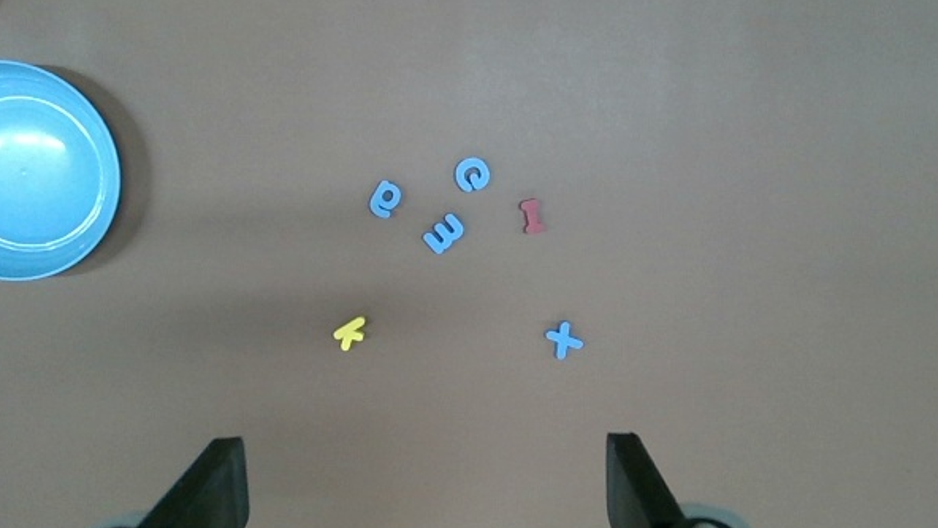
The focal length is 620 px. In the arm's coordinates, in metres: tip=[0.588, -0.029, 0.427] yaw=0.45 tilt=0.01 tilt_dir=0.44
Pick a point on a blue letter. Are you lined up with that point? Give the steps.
Blue letter: pixel (444, 238)
Where the gripper would land: (447, 232)
Error right in the picture ≈ -0.003 m
Error up in the picture ≈ -0.005 m
Picture right, in the arm's axes = (cos(yaw), sin(yaw)) = (cos(0.45), sin(0.45)) = (0.900, 0.435)
Picture up, in the arm's axes = (-sin(yaw), cos(yaw)) = (-0.435, 0.900)
Move = error right * picture right + error up * picture up = -0.003 * (0.900, 0.435) + (-0.005) * (-0.435, 0.900) = (-0.001, -0.006) m
Target = tip + move = (0.588, -0.029) + (-0.001, -0.006) = (0.587, -0.035) m
Length of the move = sqrt((-0.001)^2 + (-0.006)^2) = 0.006 m
Lined up (within 0.02 m)? 0.006 < 0.02, so yes
